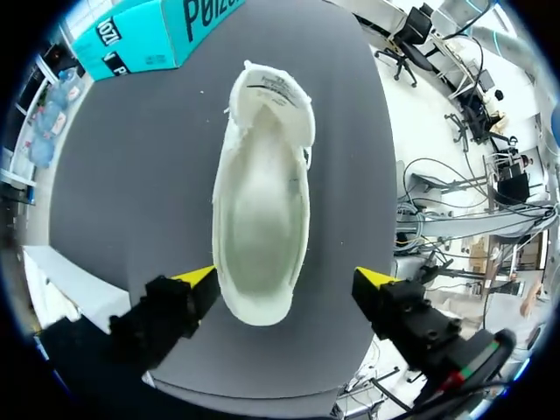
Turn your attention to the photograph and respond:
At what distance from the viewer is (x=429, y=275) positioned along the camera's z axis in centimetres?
72.7

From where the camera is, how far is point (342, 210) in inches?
9.98

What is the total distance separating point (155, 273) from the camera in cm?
18.9

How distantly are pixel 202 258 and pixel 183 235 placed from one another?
37mm

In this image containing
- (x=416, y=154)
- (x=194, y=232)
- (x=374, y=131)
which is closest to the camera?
(x=194, y=232)

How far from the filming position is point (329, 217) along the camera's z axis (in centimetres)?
24.8

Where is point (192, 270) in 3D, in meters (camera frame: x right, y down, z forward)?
(-0.114, 0.081, 0.202)

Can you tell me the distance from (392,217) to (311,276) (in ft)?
0.556

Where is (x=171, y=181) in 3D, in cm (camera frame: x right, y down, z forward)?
(-14.7, -3.2, 20.7)

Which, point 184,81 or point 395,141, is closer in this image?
point 184,81

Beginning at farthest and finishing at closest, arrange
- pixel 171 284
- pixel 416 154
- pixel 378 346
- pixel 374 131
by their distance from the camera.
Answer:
1. pixel 416 154
2. pixel 378 346
3. pixel 374 131
4. pixel 171 284

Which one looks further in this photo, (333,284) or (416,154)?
(416,154)

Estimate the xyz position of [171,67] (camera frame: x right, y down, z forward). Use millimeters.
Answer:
(-200, -247, 213)

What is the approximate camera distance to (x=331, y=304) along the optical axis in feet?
0.771

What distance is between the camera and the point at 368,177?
0.271m

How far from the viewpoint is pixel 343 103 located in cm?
28.0

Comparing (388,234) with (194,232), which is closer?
(194,232)

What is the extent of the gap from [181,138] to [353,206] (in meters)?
0.266

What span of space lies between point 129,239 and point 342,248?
303 mm

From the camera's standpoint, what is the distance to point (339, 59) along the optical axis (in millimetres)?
301

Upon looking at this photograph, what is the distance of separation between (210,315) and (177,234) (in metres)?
0.114

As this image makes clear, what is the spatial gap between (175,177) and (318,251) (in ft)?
0.700

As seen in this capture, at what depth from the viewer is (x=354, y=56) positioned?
0.317 meters
